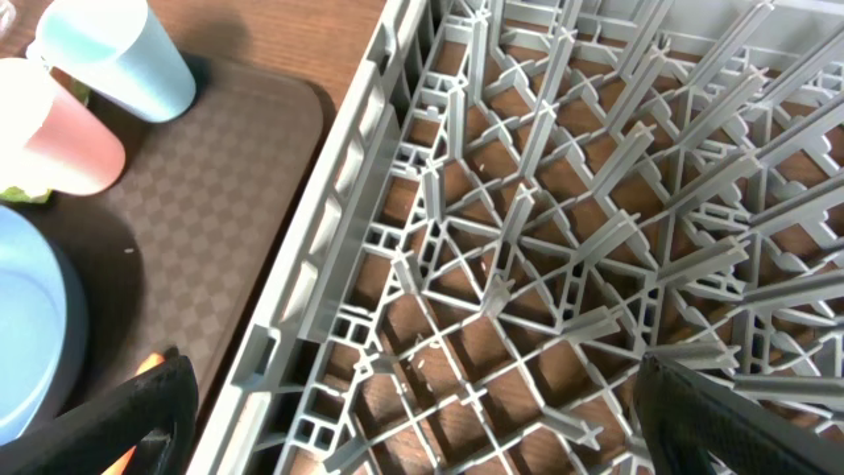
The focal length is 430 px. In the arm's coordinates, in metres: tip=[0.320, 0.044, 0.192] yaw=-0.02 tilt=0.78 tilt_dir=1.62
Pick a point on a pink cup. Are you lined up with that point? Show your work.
Pink cup: pixel (62, 153)
Going straight down, the gripper lands at: (440, 391)
Gap right in the picture ≈ -0.253 m
Gap up in the picture ≈ 0.150 m
Picture right, in the arm's axes = (cos(yaw), sin(yaw)) = (cos(-0.02), sin(-0.02)) = (1.000, -0.020)
Picture up, in the arm's axes = (-sin(yaw), cos(yaw)) = (0.020, 1.000)
Move = gap right × picture right + gap up × picture up = -0.253 × (1.000, -0.020) + 0.150 × (0.020, 1.000) = (-0.250, 0.155) m
Target = tip + move = (0.320, 0.044) + (-0.250, 0.155) = (0.070, 0.199) m
Length of the move = √((-0.250)² + 0.155²) = 0.294 m
Lined up (within 0.02 m)? 0.294 ≥ 0.02, so no
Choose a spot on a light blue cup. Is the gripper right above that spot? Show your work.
Light blue cup: pixel (103, 40)
Going straight down, the gripper lands at: (440, 391)
Gap right in the picture ≈ -0.252 m
Gap up in the picture ≈ 0.250 m
Picture right, in the arm's axes = (cos(yaw), sin(yaw)) = (cos(-0.02), sin(-0.02)) = (1.000, -0.020)
Picture up, in the arm's axes = (-sin(yaw), cos(yaw)) = (0.020, 1.000)
Move = gap right × picture right + gap up × picture up = -0.252 × (1.000, -0.020) + 0.250 × (0.020, 1.000) = (-0.247, 0.255) m
Target = tip + move = (0.320, 0.044) + (-0.247, 0.255) = (0.073, 0.299) m
Length of the move = √((-0.247)² + 0.255²) = 0.355 m
Lined up (within 0.02 m)? 0.355 ≥ 0.02, so no
